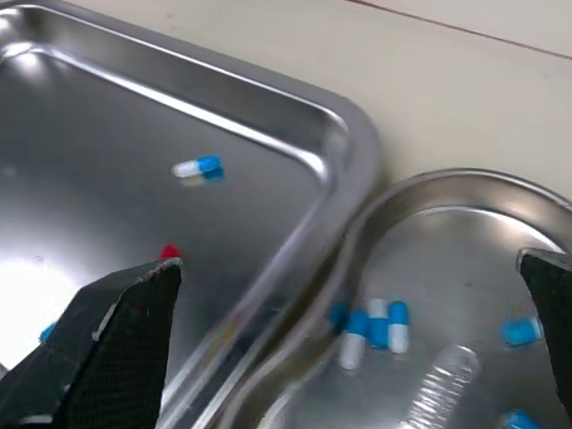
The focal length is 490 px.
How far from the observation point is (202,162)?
0.817 feet

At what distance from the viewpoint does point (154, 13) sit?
1.112ft

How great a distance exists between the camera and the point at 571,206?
7.03 inches

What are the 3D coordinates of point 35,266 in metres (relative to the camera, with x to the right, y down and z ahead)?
(-0.119, 0.025, 0.236)

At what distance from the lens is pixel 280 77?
25.2 cm

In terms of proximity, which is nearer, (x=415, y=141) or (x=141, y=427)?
(x=141, y=427)

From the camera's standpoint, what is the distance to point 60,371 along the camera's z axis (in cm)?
6.1

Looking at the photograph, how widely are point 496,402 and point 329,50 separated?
0.205 metres

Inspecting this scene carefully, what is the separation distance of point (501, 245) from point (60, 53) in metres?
0.301

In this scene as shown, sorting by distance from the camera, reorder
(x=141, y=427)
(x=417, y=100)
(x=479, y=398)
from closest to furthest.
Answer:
(x=141, y=427) → (x=479, y=398) → (x=417, y=100)

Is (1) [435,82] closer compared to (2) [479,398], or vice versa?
(2) [479,398]

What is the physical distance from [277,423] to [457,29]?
0.232 m

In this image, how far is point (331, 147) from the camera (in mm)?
229

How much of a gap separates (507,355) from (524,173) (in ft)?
0.274

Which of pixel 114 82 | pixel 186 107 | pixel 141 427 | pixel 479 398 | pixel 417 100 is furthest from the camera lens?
pixel 114 82

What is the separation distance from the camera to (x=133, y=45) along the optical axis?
296mm

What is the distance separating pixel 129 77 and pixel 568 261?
28.0 cm

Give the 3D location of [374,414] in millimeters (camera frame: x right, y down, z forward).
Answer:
(31, 70, 167)

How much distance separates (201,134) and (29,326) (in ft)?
0.412

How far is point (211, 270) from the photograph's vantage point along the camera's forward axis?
0.711ft

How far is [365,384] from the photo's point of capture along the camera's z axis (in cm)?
17.3

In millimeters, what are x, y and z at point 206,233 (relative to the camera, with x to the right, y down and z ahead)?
(-37, 9, 229)

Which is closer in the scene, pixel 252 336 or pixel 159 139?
pixel 252 336
